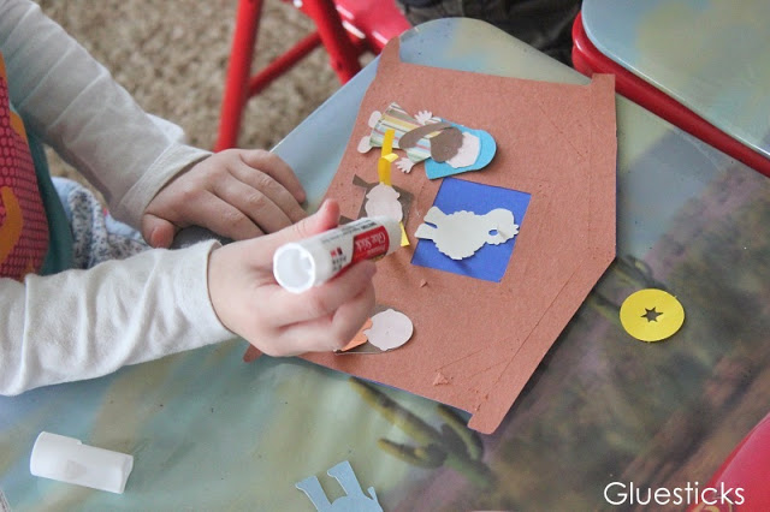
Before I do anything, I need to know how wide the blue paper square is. Approx. 6.0 cm
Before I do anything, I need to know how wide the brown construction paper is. Approx. 20.2 cm
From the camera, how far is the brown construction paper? Approx. 72.8 cm
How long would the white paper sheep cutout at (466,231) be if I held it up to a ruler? Approx. 6.4 cm
